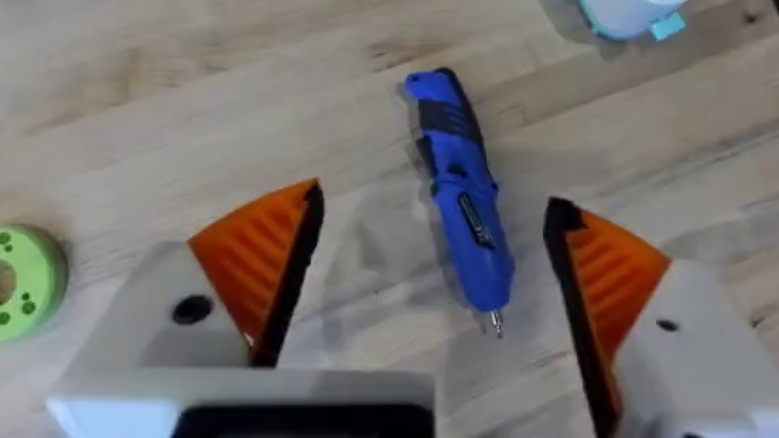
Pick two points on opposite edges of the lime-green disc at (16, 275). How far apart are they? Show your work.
Real size ≈ 8.4 cm
Opposite edges: (16, 225), (16, 336)
Apparent size = 336 − 225 = 111 px
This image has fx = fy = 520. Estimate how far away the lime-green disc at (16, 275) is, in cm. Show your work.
Distance from the camera = focal length × real size ÷ apparent size = 520 × 8.4 ÷ 111 = 39.4 cm
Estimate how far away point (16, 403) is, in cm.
40.1
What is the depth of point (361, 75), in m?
0.454
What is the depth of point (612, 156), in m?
0.462
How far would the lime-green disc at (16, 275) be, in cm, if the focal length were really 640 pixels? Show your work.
Distance from the camera = focal length × real size ÷ apparent size = 640 × 8.4 ÷ 111 = 48.4 cm
